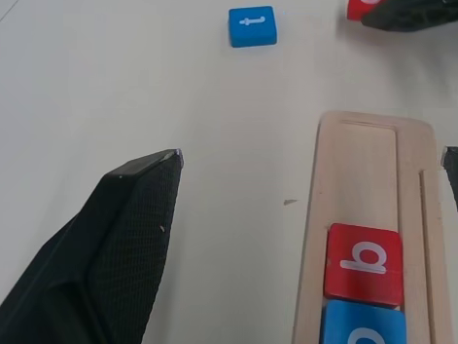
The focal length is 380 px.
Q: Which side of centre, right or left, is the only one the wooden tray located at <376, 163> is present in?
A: right
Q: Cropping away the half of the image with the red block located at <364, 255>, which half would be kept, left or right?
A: left
